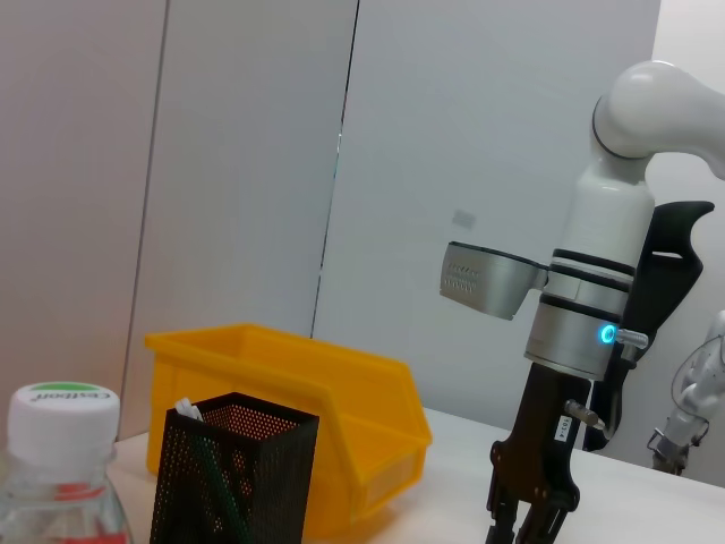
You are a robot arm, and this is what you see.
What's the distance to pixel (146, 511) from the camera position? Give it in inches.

~21.0 in

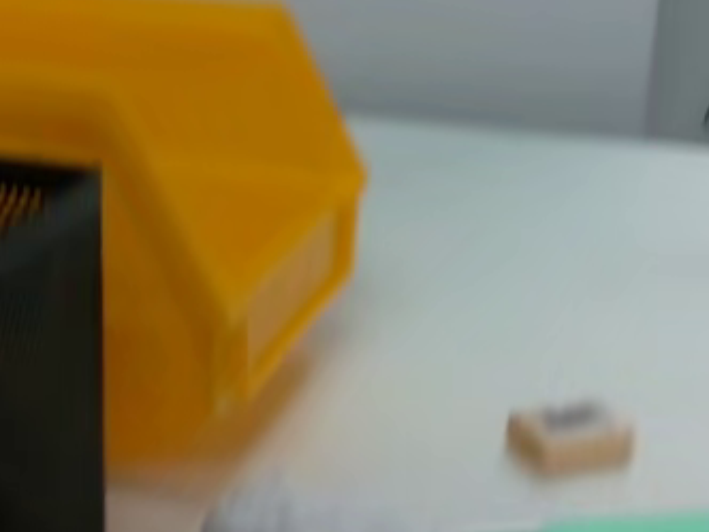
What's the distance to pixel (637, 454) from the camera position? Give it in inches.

~16.7 in

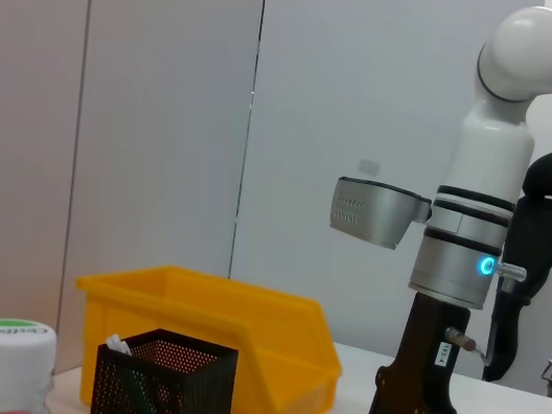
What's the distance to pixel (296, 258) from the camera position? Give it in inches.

~39.0 in

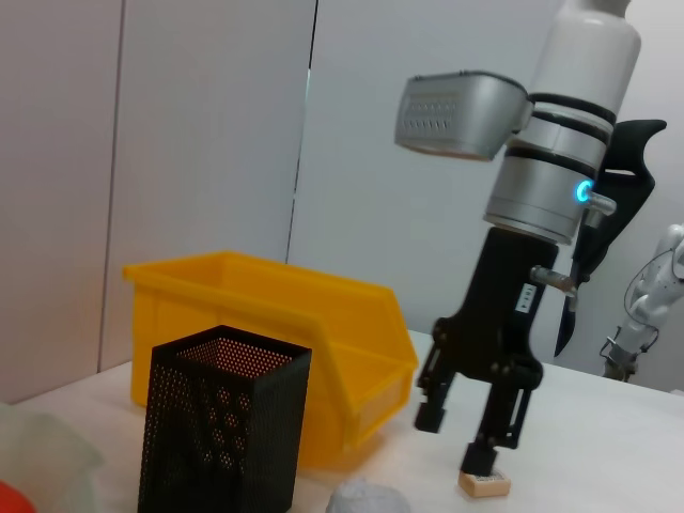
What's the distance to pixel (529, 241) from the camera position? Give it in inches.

~15.5 in

